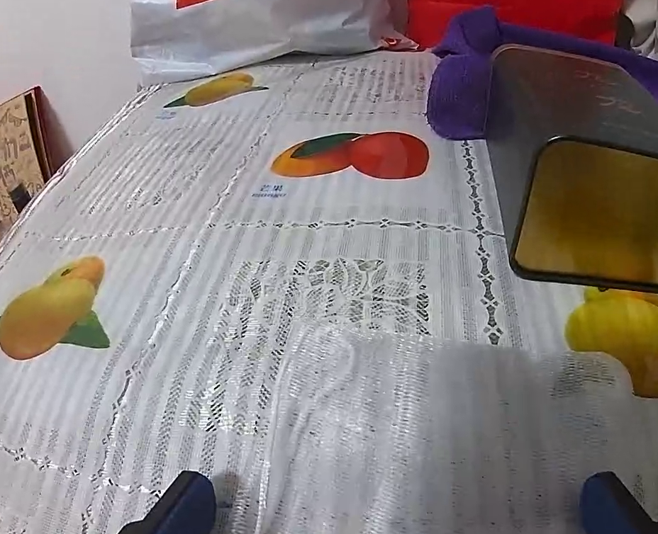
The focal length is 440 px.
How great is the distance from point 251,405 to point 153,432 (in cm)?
3.4

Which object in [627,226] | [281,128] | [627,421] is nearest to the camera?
[627,421]

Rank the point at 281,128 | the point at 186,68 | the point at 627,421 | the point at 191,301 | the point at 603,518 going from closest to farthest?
the point at 603,518 → the point at 627,421 → the point at 191,301 → the point at 281,128 → the point at 186,68

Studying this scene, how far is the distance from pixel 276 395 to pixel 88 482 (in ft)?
0.228

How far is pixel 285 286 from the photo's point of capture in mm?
163

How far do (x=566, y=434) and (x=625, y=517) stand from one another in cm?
4.2

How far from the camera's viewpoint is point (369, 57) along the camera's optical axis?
1.220 ft

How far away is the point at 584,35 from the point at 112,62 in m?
0.602

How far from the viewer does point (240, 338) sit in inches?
5.80

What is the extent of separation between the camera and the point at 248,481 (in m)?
0.109

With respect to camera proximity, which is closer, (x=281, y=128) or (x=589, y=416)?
(x=589, y=416)

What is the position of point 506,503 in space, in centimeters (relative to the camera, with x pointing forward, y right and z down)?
(9.4, 4.6, 6.1)

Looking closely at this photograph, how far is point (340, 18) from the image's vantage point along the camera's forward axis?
13.86 inches

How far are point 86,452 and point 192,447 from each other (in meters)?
0.041

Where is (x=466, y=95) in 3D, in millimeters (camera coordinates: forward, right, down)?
(224, 72, -100)

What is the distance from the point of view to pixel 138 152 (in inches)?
10.94

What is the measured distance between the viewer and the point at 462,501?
97mm

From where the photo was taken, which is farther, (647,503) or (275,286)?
(275,286)

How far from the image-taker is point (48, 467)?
11.6 cm

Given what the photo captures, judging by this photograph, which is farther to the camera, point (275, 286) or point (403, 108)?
point (403, 108)

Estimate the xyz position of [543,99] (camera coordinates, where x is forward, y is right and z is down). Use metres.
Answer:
(0.137, 0.074, -0.065)

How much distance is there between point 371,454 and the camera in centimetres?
11.1

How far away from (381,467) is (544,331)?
2.92 inches
